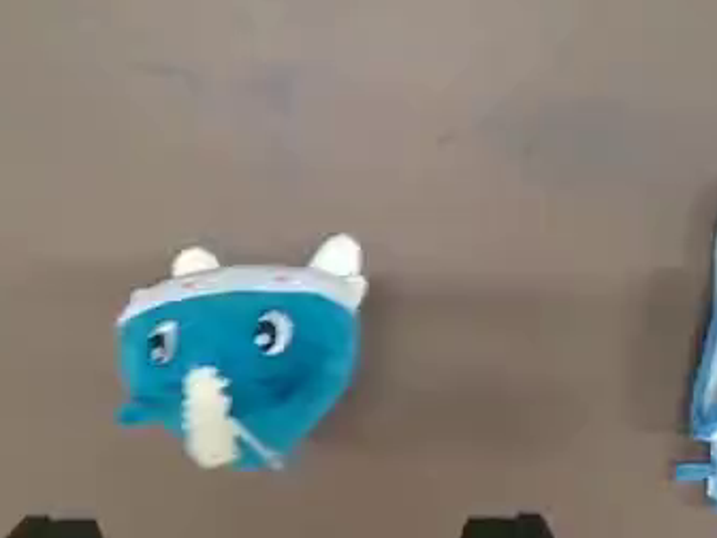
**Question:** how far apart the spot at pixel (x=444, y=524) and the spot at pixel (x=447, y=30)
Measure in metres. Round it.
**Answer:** 0.37 m.

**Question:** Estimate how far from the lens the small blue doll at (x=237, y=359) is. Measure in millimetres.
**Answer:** 435 mm.

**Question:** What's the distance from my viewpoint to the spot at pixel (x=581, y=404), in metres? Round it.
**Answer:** 0.63 m.

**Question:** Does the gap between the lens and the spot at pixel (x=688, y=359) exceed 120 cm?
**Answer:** No.

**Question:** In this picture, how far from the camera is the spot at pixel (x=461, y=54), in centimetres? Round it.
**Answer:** 59 cm.

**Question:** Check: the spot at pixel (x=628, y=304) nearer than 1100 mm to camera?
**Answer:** Yes.

